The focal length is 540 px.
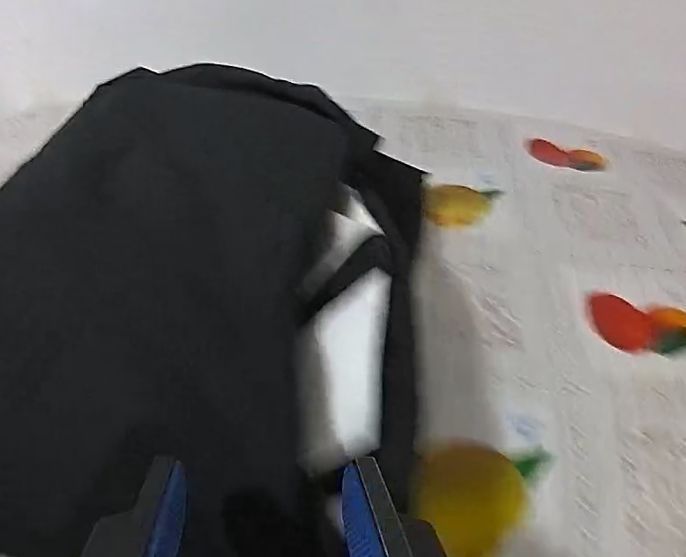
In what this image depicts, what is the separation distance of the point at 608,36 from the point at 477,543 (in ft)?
1.695

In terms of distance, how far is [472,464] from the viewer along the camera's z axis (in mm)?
220

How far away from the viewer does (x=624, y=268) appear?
1.111 ft

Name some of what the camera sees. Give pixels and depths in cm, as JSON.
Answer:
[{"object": "black garment", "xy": [112, 298], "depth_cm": 22.1}, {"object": "tablecloth", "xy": [650, 439], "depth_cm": 22.9}]

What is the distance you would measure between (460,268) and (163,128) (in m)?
0.205

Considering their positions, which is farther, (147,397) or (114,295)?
(114,295)

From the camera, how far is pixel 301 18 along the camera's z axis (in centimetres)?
53.7

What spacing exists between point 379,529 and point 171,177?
9.57 inches

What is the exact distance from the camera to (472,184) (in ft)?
1.388

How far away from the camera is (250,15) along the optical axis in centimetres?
54.1

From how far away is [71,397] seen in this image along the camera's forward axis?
184 millimetres

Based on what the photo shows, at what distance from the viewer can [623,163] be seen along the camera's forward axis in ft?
1.564

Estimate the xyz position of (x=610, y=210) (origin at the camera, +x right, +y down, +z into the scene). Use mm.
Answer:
(214, -58, 401)

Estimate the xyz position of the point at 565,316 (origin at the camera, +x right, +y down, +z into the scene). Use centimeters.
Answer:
(12.9, 1.9, 29.9)

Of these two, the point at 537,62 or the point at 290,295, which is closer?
the point at 290,295

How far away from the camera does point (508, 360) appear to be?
0.270m

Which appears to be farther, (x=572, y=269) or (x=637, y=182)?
(x=637, y=182)

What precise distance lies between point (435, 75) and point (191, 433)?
1.600 feet
